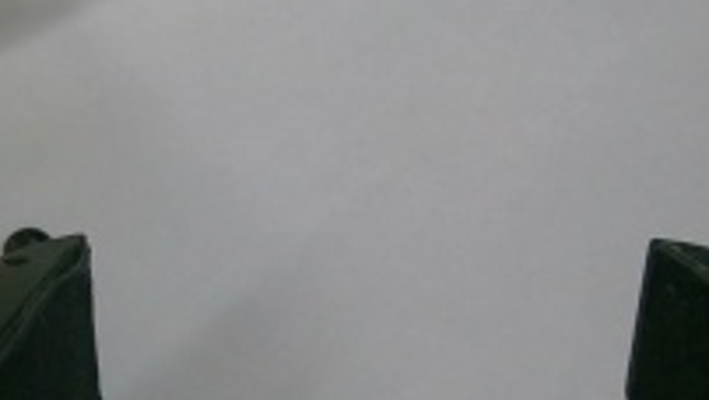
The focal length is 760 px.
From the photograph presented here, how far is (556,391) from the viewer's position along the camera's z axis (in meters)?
0.196

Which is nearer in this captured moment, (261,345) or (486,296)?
(261,345)

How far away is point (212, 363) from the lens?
0.568ft

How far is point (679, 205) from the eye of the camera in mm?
248

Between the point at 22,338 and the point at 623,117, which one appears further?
the point at 623,117

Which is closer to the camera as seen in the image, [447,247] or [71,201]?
[71,201]

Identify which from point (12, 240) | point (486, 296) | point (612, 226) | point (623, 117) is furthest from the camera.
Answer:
point (623, 117)

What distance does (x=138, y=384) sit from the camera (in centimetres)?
16.5

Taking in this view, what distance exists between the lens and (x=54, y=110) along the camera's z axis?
20.3 cm

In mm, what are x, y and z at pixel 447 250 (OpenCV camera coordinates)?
(25, 14, 212)

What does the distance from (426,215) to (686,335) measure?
12.8 centimetres

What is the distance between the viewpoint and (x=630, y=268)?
0.745 feet

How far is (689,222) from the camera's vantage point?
244mm

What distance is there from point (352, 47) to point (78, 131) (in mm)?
92

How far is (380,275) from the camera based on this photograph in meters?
0.201

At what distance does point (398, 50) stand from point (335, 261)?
8.6cm

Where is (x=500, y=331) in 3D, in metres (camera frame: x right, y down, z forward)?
(0.038, 0.035, 0.201)

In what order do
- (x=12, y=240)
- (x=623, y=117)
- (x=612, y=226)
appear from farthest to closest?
(x=623, y=117)
(x=612, y=226)
(x=12, y=240)

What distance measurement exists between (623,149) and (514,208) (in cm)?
5.2

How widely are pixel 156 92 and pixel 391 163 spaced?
0.070 m

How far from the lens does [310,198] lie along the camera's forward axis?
0.210 meters

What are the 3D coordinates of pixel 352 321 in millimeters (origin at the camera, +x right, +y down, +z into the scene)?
(-1, 31, 191)

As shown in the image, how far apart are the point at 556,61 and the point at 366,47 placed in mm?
68
